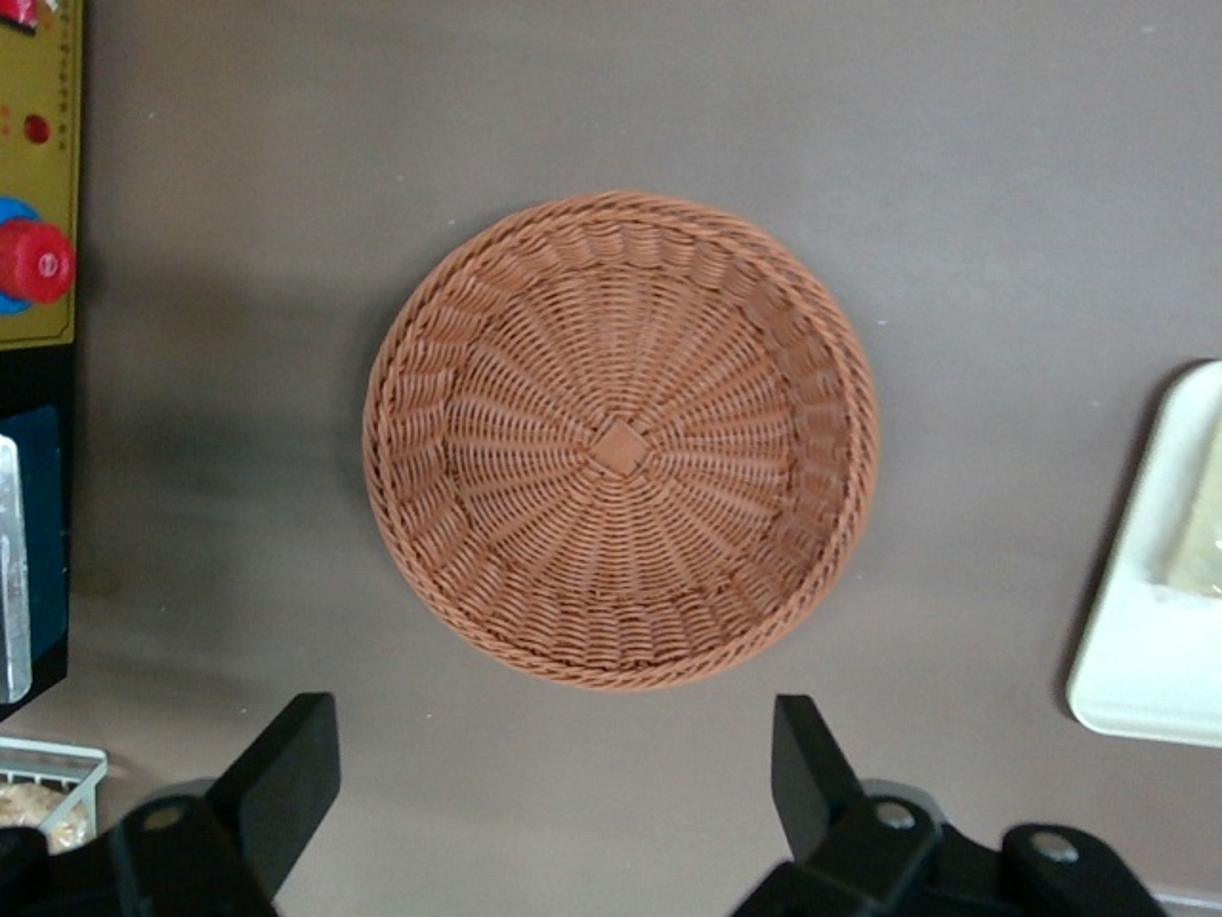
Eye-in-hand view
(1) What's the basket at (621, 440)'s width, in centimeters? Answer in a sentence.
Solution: In reality, the basket at (621, 440) is 29.0 centimeters wide.
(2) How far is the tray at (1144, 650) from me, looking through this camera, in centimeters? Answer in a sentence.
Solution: In camera coordinates, the tray at (1144, 650) has a depth of 50.9 centimeters.
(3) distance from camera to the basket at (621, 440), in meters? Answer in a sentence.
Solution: The camera sees the basket at (621, 440) at a depth of 0.459 meters.
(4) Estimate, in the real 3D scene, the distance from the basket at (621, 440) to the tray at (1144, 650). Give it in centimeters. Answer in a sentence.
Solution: Between the basket at (621, 440) and the tray at (1144, 650), the distance is 39.2 centimeters.
